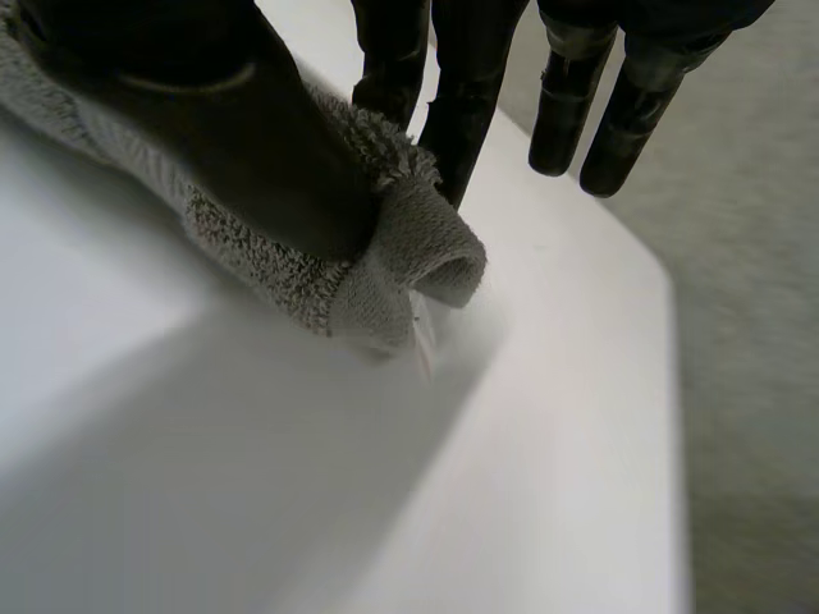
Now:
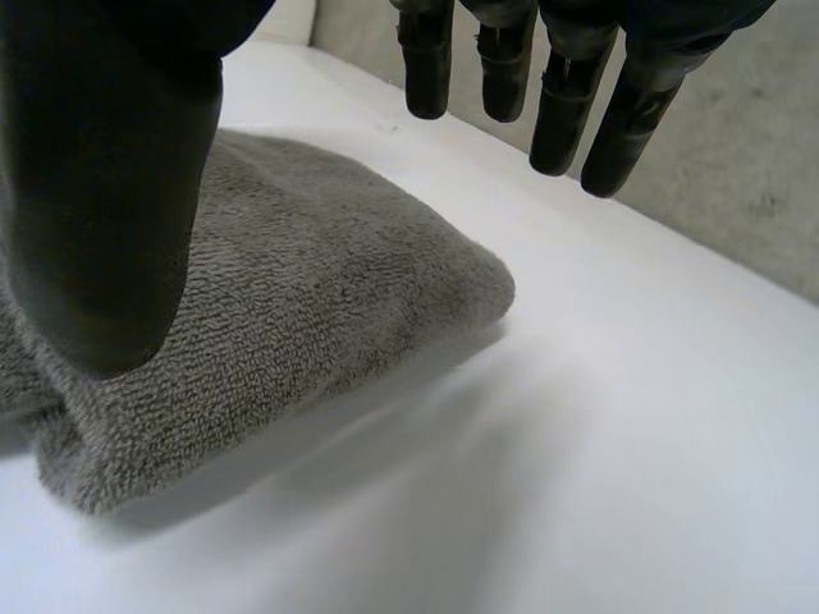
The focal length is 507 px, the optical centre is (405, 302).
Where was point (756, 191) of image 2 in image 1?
out of view
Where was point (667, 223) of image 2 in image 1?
out of view
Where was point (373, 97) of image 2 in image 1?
out of view
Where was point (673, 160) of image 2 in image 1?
out of view
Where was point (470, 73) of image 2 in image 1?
out of view
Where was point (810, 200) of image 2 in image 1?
out of view
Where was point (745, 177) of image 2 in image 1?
out of view
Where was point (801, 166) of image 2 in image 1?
out of view
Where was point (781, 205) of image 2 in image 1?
out of view
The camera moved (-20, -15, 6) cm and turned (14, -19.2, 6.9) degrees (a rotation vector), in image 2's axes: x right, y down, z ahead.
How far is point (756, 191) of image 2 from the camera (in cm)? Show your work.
In image 1: out of view, so can't triangulate
Depth by eye ≈ 56.6 cm
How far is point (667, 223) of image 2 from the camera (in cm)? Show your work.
In image 1: out of view, so can't triangulate
Depth by eye ≈ 63.5 cm
